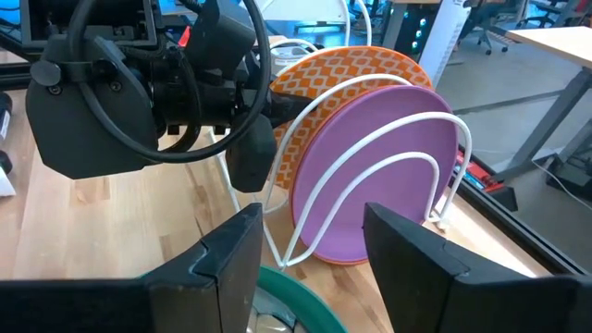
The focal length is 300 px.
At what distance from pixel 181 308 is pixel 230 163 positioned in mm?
195

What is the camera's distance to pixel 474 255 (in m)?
0.07

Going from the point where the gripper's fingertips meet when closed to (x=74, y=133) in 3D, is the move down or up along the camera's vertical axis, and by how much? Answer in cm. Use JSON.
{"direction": "up", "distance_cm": 3.5}

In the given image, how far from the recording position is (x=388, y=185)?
1.022 feet

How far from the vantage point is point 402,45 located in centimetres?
320.7

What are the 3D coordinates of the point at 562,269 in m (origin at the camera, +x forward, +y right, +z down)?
(0.347, 0.311, 0.122)

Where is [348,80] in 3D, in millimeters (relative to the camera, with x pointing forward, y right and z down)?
(270, 48, -76)

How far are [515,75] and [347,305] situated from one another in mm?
3913

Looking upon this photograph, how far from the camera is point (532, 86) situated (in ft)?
10.01

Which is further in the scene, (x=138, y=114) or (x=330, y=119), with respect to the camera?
(x=330, y=119)

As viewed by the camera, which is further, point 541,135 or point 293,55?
point 541,135

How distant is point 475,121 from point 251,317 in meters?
2.63

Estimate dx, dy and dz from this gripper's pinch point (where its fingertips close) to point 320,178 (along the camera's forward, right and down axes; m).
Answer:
(0.159, 0.012, -0.006)

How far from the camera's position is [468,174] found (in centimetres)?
121.6

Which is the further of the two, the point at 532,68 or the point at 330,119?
the point at 532,68

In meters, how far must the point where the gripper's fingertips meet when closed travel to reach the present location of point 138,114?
0.12

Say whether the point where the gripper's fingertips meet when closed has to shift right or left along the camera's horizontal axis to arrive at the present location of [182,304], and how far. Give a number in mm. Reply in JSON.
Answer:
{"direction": "left", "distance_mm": 27}

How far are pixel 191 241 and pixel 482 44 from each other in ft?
15.66

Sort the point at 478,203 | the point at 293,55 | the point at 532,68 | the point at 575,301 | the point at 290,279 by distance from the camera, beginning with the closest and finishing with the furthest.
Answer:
the point at 575,301
the point at 290,279
the point at 478,203
the point at 293,55
the point at 532,68

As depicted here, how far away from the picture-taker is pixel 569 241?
59.13 inches

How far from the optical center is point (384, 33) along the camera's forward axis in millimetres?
3023

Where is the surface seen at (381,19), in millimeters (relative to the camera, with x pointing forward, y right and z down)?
(3307, 953, -1594)

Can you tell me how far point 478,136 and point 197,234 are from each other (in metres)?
2.39

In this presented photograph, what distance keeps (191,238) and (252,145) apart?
7.29 inches

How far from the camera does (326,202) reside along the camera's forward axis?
291mm

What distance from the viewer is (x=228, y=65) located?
0.23 meters

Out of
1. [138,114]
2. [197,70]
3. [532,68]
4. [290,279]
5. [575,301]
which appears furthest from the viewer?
[532,68]
